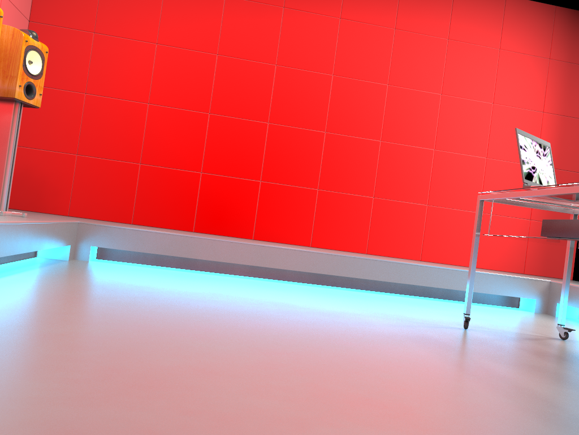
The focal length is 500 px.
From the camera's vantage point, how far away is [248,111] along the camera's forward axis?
4240 mm

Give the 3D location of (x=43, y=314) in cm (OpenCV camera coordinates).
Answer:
(-80, 32, 164)

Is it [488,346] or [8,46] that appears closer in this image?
[488,346]

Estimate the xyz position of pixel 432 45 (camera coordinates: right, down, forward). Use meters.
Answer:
(1.27, -1.53, 4.47)

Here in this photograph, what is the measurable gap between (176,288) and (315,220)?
6.29 ft

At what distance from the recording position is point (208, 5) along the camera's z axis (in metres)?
4.20

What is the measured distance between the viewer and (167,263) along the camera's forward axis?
11.7 feet

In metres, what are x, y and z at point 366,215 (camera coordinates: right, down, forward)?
(0.67, -0.02, 4.38)

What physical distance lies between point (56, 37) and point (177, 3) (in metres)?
1.00

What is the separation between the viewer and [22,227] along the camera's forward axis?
235 centimetres

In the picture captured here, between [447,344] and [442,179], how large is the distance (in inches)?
105

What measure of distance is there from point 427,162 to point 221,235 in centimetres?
193

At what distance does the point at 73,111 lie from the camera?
4.04 metres

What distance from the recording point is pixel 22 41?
2.74 m

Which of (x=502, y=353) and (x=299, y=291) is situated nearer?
(x=502, y=353)

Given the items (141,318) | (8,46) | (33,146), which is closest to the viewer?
(141,318)

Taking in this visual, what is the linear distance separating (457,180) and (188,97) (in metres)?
2.46

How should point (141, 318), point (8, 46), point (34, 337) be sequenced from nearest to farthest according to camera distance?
1. point (34, 337)
2. point (141, 318)
3. point (8, 46)

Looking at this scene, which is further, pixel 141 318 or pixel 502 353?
pixel 502 353

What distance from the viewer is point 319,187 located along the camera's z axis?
432 centimetres

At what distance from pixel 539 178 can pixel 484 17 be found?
280 centimetres

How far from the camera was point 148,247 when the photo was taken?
334cm

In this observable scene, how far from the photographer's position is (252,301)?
250cm
